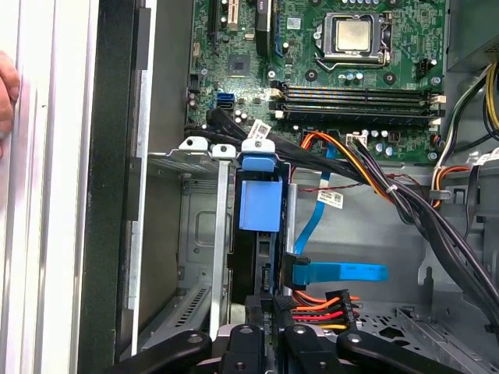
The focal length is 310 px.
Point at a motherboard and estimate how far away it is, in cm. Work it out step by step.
Pixel: (340, 68)
Edge pixels: (190, 79), (442, 81)
Span in pixels = sqrt((442 - 190)**2 + (81 - 79)**2) = 252 px
True span ~ 24.4 cm
Depth = focal length * true span / span in pixels = 310 * 24.4 / 252 = 30.0 cm
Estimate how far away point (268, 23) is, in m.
0.24
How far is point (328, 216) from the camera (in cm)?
31.8
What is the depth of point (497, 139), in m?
0.27
